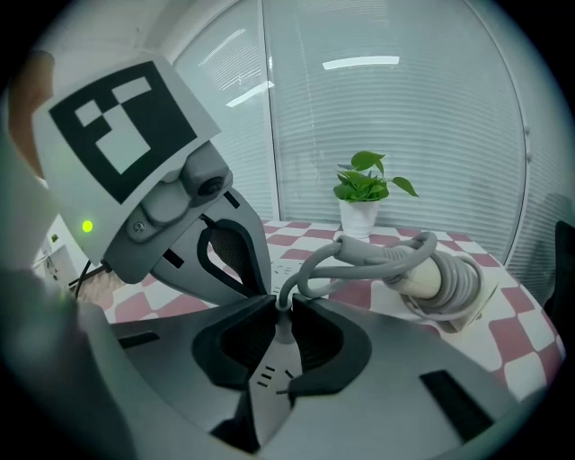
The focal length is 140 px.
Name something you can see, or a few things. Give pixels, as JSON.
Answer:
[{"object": "white power strip", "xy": [271, 396]}, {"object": "grey plug", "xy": [282, 326]}]

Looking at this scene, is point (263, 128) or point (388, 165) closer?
point (388, 165)

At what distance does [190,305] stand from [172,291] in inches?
2.41

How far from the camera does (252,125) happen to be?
1.657 ft

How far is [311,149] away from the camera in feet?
1.479

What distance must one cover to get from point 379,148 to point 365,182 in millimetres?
186

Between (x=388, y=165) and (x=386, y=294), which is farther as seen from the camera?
(x=388, y=165)

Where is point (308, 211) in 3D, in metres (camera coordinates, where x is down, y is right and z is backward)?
(-0.061, 0.086, -0.544)

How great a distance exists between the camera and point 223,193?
10.1 cm

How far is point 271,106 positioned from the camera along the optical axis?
1.448 feet

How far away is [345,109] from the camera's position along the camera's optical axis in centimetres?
34.7

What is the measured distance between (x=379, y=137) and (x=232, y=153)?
0.632 meters

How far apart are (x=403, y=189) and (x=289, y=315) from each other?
0.399 metres

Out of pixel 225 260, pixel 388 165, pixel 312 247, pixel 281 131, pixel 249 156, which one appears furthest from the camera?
pixel 249 156

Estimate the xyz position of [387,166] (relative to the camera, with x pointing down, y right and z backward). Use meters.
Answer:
(-0.192, 0.321, -0.356)

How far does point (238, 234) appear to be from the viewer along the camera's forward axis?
0.112 m

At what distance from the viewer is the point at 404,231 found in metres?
0.341

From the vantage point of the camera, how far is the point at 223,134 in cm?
58.5
